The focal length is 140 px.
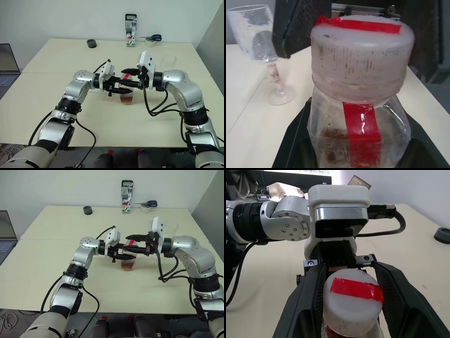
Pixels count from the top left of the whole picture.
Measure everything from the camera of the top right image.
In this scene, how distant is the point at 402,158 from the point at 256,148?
0.24m

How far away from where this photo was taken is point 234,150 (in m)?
0.22

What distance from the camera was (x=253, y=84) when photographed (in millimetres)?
356

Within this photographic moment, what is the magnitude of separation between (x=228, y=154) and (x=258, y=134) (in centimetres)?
4.6

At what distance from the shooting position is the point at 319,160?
0.201 feet

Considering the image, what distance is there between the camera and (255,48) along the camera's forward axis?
0.713 ft

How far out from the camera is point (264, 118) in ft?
0.87

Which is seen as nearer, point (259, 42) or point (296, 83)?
point (259, 42)

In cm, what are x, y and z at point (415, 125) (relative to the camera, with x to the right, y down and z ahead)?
(3.6, 1.9, 6.4)

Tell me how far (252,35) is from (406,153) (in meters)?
0.24

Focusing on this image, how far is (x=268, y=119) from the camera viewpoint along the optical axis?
265mm

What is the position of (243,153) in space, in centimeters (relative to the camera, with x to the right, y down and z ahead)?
(-15.0, 10.9, 21.5)

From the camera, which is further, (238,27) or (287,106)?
(287,106)

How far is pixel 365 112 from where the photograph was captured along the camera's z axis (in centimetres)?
5.9

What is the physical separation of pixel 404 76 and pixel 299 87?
301 mm

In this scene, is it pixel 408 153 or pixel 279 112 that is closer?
pixel 408 153

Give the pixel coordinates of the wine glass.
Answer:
(262,48)

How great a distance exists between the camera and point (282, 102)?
29.6 cm
